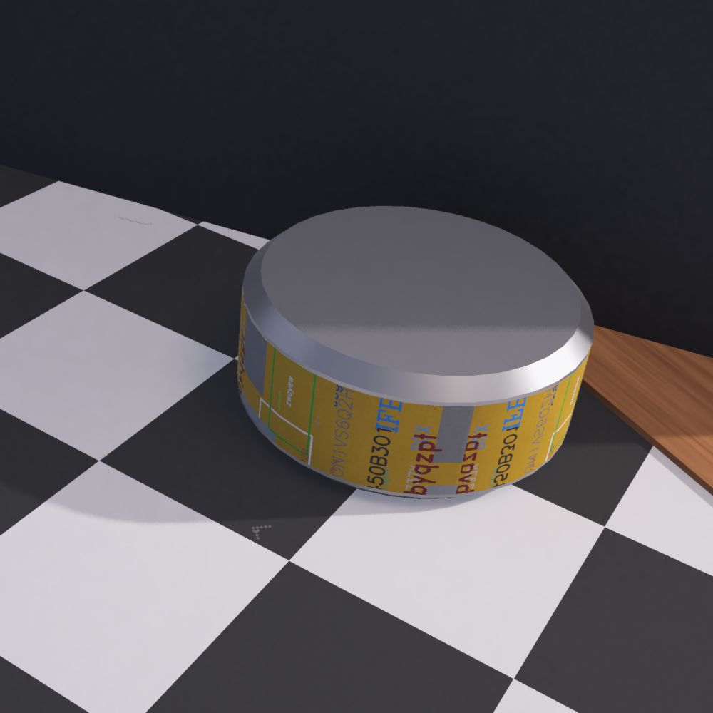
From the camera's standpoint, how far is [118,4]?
314 mm

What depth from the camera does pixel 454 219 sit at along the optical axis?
286mm

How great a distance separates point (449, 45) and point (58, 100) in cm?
13.0

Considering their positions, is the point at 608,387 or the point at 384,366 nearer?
the point at 384,366

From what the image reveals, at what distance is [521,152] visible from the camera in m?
0.29

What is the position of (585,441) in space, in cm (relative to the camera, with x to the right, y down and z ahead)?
(5.7, 2.1, 27.1)

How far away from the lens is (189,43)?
312 mm

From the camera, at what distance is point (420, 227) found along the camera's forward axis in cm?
28.0

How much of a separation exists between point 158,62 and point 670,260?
6.25 inches

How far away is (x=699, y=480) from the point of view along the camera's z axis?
26.1cm

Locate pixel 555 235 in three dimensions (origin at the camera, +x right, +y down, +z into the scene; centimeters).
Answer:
(5.6, -3.4, 30.3)

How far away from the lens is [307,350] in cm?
23.2

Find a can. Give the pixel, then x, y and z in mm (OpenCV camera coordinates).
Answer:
(411, 351), at (12, -1, 233)

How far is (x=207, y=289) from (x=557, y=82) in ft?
0.37

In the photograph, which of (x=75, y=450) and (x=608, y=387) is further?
(x=608, y=387)

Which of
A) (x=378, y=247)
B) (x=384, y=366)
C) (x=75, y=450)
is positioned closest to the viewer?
(x=384, y=366)

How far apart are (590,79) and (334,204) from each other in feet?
0.28

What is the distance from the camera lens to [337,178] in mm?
318
